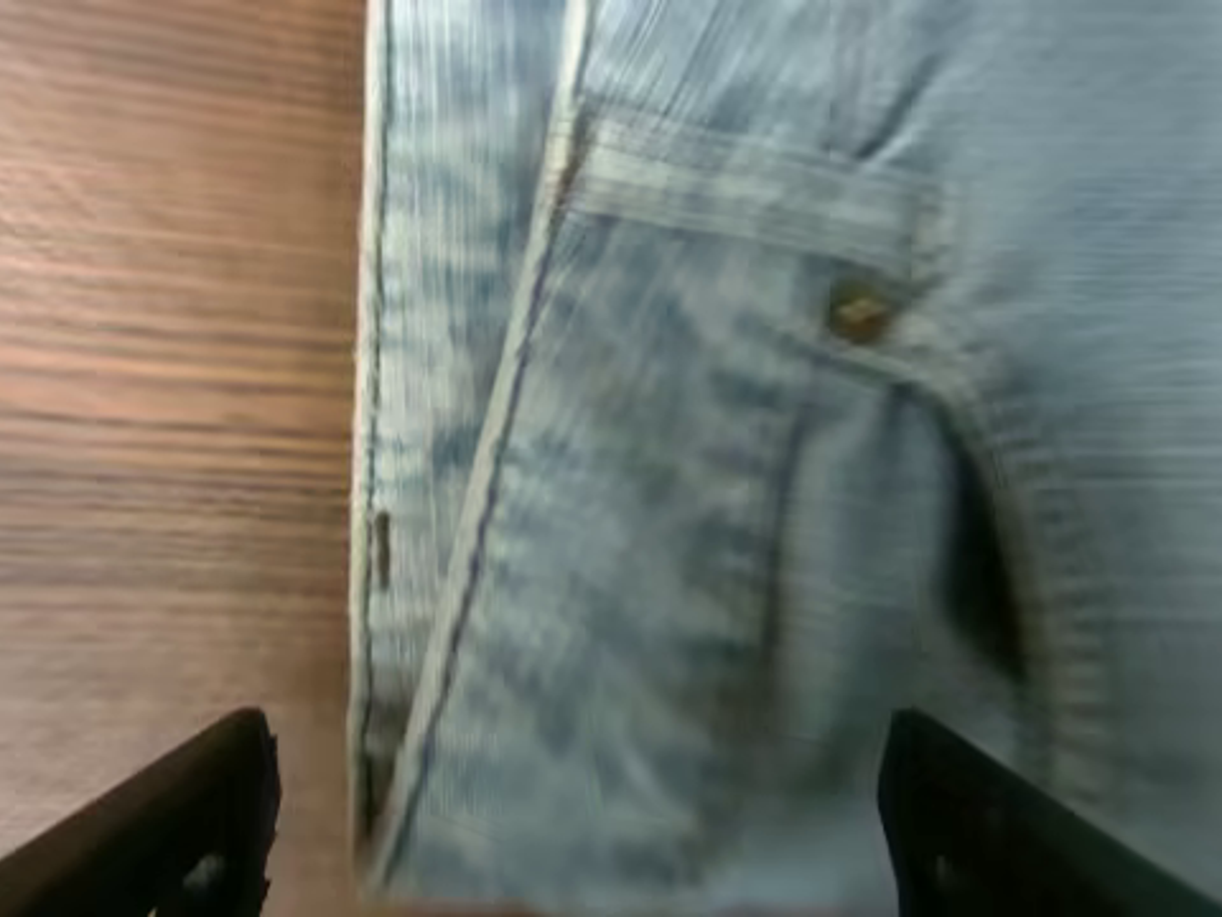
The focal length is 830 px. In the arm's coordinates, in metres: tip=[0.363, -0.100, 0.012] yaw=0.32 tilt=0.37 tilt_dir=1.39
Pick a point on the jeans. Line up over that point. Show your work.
Jeans: pixel (826, 227)
Going straight down, the gripper lands at: (551, 672)
Error right in the picture ≈ 0.039 m
Error up in the picture ≈ 0.064 m
Picture right, in the arm's axes = (cos(yaw), sin(yaw)) = (cos(0.32), sin(0.32)) = (0.949, 0.315)
Picture up, in the arm's axes = (-sin(yaw), cos(yaw)) = (-0.315, 0.949)
Move = error right × picture right + error up × picture up = 0.039 × (0.949, 0.315) + 0.064 × (-0.315, 0.949) = (0.017, 0.073) m
Target = tip + move = (0.363, -0.100) + (0.017, 0.073) = (0.380, -0.027) m
Length of the move = √(0.017² + 0.073²) = 0.075 m
Lined up to begin with (within 0.02 m)? 0.075 ≥ 0.02, so no
